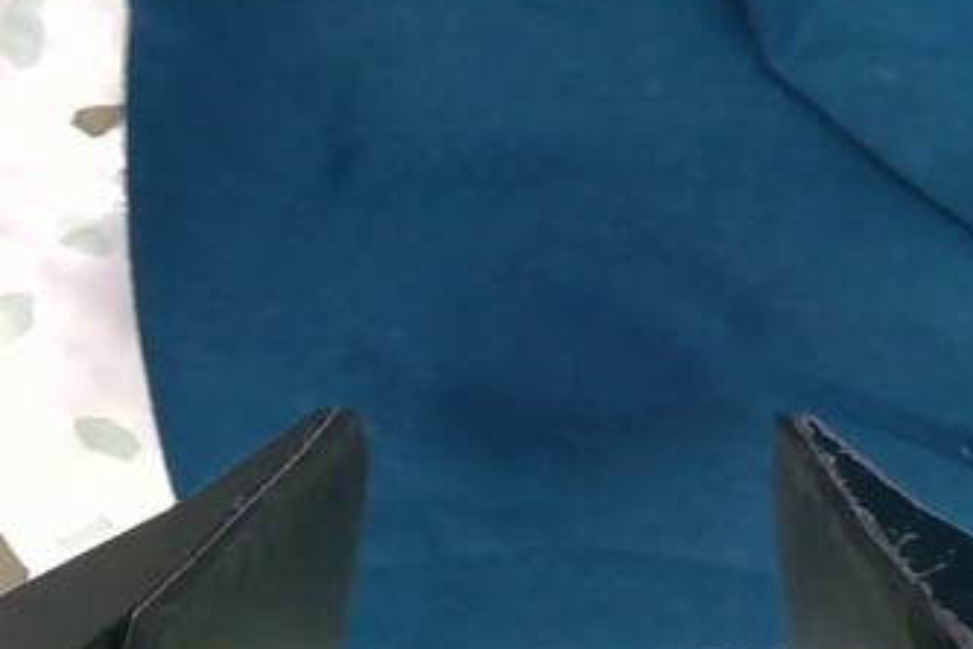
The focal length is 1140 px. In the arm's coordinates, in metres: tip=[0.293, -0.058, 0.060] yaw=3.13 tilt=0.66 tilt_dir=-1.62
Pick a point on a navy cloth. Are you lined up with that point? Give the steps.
Navy cloth: pixel (644, 68)
Going straight down, the gripper lands at: (566, 350)
Error right in the picture ≈ 0.012 m
Error up in the picture ≈ 0.046 m
Picture right, in the arm's axes = (cos(yaw), sin(yaw)) = (cos(3.13), sin(3.13)) = (-1.000, 0.012)
Picture up, in the arm's axes = (-sin(yaw), cos(yaw)) = (-0.012, -1.000)
Move = error right × picture right + error up × picture up = 0.012 × (-1.000, 0.012) + 0.046 × (-0.012, -1.000) = (-0.013, -0.046) m
New position = tip + move = (0.293, -0.058) + (-0.013, -0.046) = (0.280, -0.104) m
Distance to move = √((-0.013)² + (-0.046)²) = 0.048 m
Lined up (within 0.02 m)? 0.048 ≥ 0.02, so no
